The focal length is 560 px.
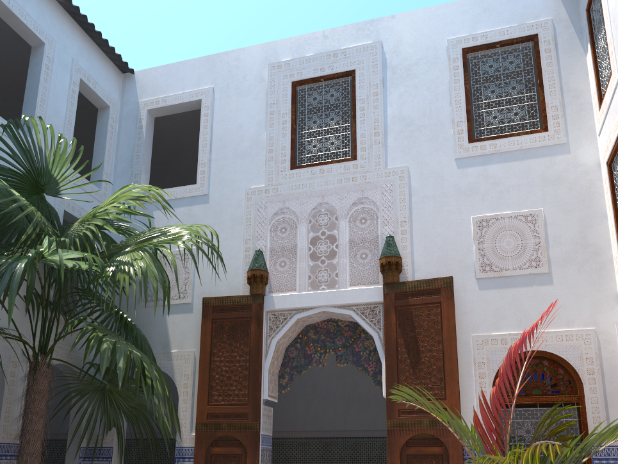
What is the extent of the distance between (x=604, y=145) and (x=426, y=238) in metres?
1.51

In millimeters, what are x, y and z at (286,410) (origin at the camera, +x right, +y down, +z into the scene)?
(-306, 2418, 7389)

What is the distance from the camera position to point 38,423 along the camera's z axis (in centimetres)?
387

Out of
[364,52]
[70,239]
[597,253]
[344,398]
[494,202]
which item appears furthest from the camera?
[344,398]

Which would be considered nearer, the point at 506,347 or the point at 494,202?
the point at 506,347

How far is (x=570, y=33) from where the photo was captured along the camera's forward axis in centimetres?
520

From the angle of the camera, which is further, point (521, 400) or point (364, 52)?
point (364, 52)

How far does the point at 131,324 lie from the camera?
4739mm

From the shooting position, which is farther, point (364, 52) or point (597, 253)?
point (364, 52)

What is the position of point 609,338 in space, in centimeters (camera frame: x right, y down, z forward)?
(225, 79, 412)

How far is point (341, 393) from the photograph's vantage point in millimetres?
7270

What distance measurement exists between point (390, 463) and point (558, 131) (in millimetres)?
3062

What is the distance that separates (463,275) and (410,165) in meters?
1.14

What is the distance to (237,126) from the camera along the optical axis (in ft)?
19.3

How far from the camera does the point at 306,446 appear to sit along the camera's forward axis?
712 cm

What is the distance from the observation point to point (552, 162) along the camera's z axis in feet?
15.7

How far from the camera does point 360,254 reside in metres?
4.96

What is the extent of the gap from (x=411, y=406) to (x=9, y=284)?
304cm

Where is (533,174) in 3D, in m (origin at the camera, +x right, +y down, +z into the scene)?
(1.86, -0.46, 4.80)

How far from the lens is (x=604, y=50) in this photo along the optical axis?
16.0ft

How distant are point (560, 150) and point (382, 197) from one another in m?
1.50

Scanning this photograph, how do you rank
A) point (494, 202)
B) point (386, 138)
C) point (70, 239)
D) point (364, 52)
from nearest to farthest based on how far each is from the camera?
point (70, 239) < point (494, 202) < point (386, 138) < point (364, 52)

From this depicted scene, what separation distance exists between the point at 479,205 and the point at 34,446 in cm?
395
